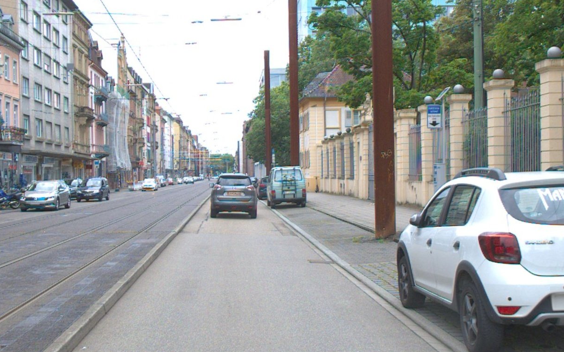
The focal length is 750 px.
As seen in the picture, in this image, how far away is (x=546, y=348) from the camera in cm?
687

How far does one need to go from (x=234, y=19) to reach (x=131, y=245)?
2696 centimetres

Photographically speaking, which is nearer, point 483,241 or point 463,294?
point 483,241

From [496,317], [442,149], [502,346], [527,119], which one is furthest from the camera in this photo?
[442,149]

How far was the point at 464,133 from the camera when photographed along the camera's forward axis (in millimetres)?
25737

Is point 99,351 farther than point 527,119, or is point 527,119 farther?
point 527,119

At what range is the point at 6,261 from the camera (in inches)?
509

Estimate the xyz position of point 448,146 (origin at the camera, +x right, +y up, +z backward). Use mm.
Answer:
(5942, 987, -27298)

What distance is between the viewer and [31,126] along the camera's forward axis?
202ft

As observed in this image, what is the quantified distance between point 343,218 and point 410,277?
17.1 m

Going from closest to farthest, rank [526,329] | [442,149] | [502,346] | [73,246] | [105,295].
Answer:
[502,346], [526,329], [105,295], [73,246], [442,149]

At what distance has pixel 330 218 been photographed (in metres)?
27.5

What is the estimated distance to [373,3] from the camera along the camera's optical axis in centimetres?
1883

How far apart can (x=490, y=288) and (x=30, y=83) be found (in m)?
59.7

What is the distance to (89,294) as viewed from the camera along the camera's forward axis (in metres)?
9.10

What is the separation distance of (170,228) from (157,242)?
16.7ft

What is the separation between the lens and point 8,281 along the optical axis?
406 inches

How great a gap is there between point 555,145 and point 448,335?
12012 millimetres

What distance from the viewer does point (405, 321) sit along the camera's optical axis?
8.56 meters

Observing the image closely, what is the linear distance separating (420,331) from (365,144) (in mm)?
33827

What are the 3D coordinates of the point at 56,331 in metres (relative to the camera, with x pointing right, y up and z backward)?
(-2.07, -1.36, -6.81)

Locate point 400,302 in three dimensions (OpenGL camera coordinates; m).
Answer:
(1.50, -1.53, -9.64)

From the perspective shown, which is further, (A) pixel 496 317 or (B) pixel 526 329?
(B) pixel 526 329
